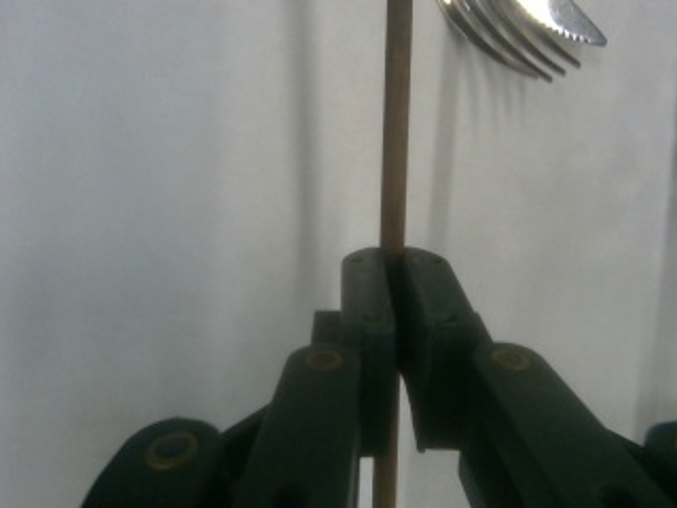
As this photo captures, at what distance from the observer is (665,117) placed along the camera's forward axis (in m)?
0.16

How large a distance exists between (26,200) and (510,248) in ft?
0.50

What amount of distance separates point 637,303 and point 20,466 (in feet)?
0.69

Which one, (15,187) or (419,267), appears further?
(15,187)

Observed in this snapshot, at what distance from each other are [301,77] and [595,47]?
10.1 cm

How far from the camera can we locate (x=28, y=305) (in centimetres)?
13.9

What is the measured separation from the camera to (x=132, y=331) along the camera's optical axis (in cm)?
14.2

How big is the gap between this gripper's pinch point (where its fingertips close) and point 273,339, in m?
0.05

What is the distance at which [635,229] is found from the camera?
0.521 feet

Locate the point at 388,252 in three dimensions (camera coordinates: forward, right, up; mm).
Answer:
(91, 10, 0)

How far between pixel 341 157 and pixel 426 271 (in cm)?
7.3

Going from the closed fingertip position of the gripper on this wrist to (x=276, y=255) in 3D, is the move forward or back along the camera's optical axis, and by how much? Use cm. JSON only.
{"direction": "forward", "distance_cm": 3.4}

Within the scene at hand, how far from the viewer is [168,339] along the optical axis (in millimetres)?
144

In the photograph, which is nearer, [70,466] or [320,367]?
[320,367]

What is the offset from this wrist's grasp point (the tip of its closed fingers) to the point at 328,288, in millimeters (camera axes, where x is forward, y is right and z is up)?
(36, -15, -5)

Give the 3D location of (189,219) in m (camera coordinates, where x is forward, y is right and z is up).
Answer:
(0.142, -0.046, 0.011)

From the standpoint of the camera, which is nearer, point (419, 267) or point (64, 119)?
point (419, 267)

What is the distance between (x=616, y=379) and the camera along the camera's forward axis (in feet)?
0.53

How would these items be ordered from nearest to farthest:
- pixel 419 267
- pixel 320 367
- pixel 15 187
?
pixel 320 367, pixel 419 267, pixel 15 187

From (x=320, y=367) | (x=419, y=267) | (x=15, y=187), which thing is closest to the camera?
(x=320, y=367)

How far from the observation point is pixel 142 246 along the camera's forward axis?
141 millimetres

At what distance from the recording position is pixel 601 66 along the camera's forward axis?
0.506 ft

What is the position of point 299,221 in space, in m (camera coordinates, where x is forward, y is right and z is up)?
(0.146, -0.012, 0.010)

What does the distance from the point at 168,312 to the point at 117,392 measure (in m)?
0.03

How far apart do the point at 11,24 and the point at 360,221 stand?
116 mm

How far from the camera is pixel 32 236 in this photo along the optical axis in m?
0.14

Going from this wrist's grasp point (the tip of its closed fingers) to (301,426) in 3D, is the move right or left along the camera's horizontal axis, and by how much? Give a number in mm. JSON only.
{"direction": "left", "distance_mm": 16}
